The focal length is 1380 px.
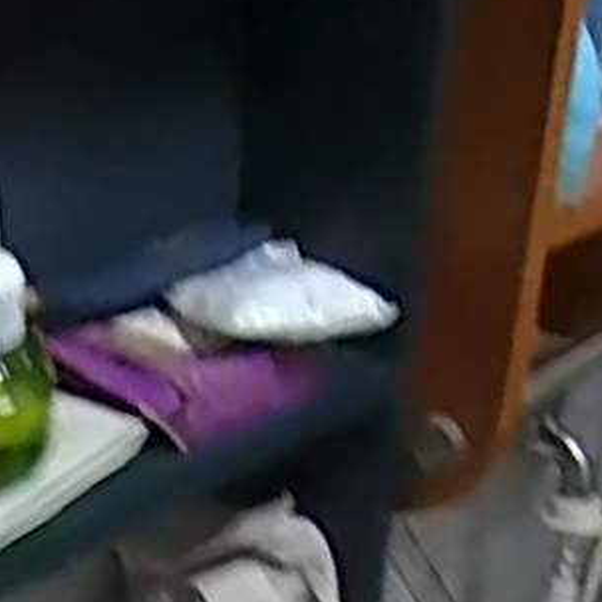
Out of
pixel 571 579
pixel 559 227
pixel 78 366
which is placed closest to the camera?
pixel 78 366

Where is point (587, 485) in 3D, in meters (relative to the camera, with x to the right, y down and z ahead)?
(0.167, 0.108, 0.804)

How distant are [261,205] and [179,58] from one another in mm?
71

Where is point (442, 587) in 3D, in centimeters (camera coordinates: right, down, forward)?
(9.0, 18.2, 87.7)

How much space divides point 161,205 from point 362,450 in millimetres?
140

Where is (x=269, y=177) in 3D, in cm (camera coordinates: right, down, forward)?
(-1.3, -5.0, 56.1)

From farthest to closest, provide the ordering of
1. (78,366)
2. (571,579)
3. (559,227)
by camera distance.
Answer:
(571,579) > (559,227) > (78,366)

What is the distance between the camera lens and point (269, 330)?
452 millimetres

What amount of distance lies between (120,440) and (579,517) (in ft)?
1.497

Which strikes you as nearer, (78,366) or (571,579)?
(78,366)

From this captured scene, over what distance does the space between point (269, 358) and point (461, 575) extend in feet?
1.540

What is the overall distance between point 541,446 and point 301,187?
34.2 cm

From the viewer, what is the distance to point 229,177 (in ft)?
1.881

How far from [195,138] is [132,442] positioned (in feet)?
0.625

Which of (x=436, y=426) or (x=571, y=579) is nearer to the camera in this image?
(x=436, y=426)

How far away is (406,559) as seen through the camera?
0.833 metres

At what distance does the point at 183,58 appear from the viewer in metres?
0.574

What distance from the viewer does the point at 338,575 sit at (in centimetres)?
56.1

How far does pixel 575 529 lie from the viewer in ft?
2.684

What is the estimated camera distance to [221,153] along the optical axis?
0.573 meters

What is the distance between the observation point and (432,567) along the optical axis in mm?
861

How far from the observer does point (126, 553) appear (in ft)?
1.809
